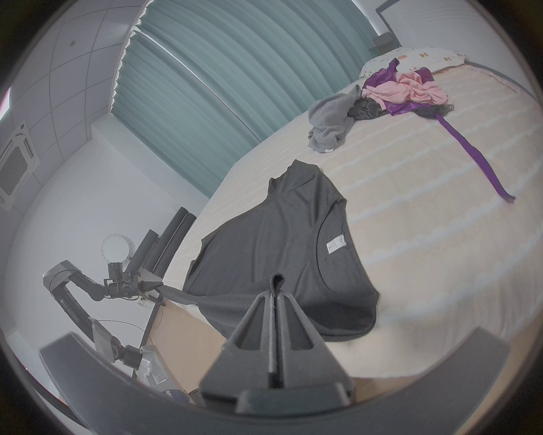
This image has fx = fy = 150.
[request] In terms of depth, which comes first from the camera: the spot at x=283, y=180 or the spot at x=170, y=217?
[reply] The spot at x=283, y=180
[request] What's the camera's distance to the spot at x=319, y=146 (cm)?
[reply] 42.0 centimeters
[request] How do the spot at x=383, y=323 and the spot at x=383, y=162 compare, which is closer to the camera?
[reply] The spot at x=383, y=323
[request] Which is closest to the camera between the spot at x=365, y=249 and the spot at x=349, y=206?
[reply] The spot at x=365, y=249
